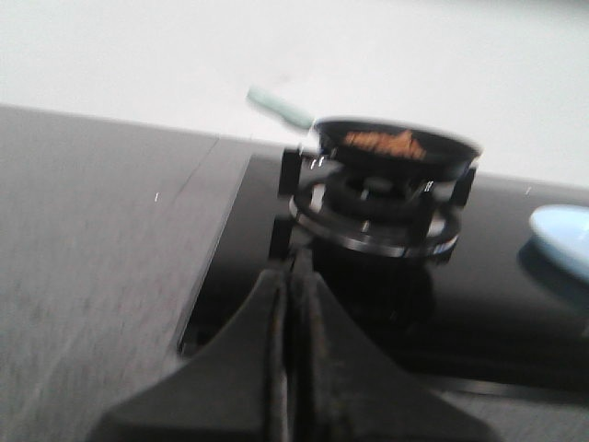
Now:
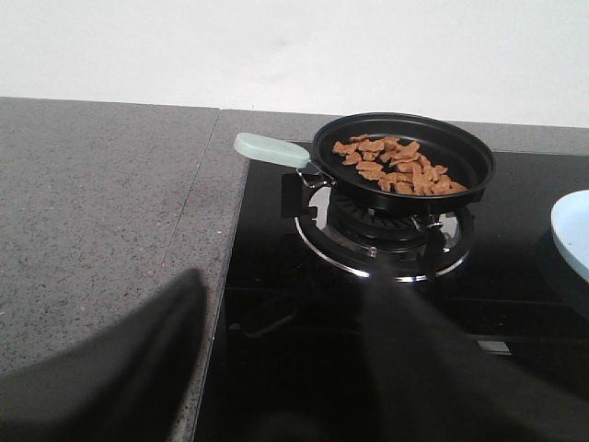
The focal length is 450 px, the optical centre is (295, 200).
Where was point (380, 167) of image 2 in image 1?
hidden
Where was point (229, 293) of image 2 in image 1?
[223, 246]
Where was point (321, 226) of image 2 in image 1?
[316, 208]
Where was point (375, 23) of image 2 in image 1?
[368, 68]
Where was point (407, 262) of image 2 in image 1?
[398, 237]
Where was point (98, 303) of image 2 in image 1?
[89, 241]
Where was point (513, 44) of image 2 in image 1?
[488, 98]
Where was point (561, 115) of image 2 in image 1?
[534, 168]
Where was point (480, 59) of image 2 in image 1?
[460, 109]
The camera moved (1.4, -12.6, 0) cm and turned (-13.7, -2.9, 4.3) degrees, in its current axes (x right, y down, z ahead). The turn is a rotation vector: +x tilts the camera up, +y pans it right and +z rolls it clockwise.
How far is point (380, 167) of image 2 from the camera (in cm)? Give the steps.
Same point in image 1: hidden, so can't triangulate
Depth ≈ 42.5 cm
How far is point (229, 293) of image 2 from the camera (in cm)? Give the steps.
Same point in image 1: (223, 246)
Lens distortion: small
Without the rotation = (223, 246) rotated by (13.7, 2.9, -4.3) degrees = (246, 142)
Disparity in y = 142 - 293 = -151 px
Pixels from centre = 142 - 200 = -58 px
Depth = (focal length × move down - pixels from centre × move ahead) / disparity = (450 × (-12.6) - (-58) × 0) / (-151) = (-5670 - 0) / (-151) = -5670 / (-151) = 37.5 cm
